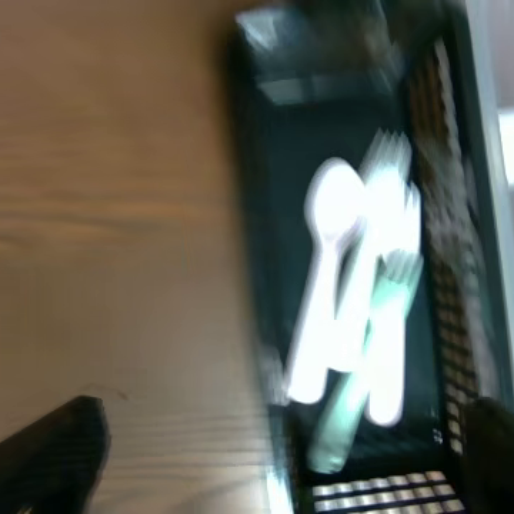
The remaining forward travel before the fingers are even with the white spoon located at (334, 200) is 223 mm.
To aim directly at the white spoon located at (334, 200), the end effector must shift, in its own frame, down.
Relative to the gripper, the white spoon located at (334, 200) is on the right.
